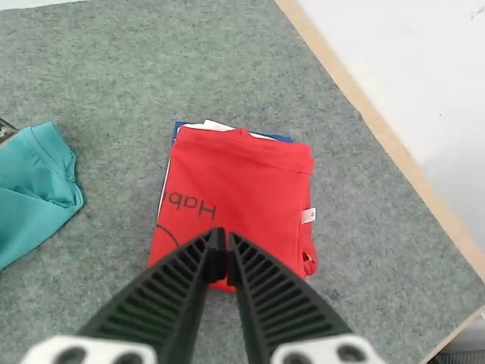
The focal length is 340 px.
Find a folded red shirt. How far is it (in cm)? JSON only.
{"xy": [236, 205], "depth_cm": 34.5}
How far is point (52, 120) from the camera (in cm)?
38.0
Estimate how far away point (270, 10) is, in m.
0.57
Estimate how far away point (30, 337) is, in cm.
28.8
